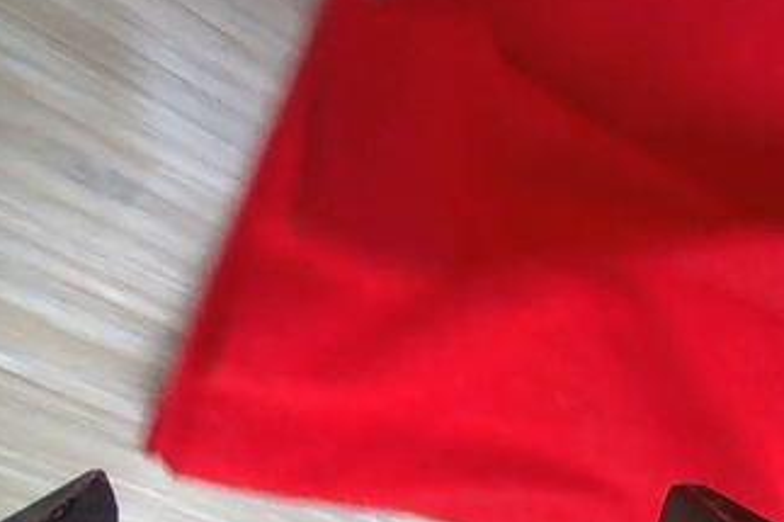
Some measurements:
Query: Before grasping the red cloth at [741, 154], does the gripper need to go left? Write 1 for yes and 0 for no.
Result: 0
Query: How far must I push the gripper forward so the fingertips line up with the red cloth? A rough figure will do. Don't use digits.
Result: Eight centimetres.
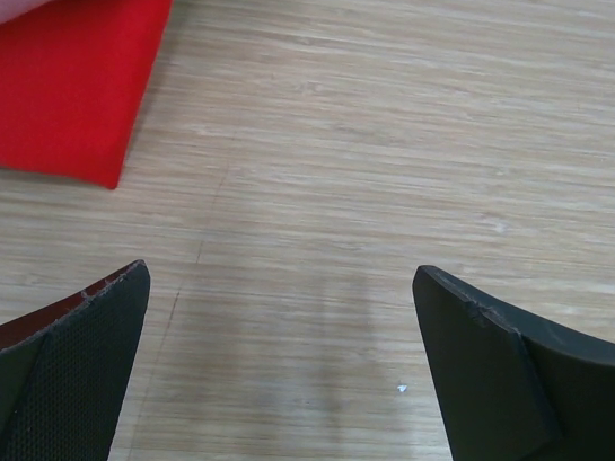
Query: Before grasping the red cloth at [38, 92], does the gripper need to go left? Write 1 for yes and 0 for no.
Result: 1
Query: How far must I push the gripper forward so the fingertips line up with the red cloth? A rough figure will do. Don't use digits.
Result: Eight centimetres.
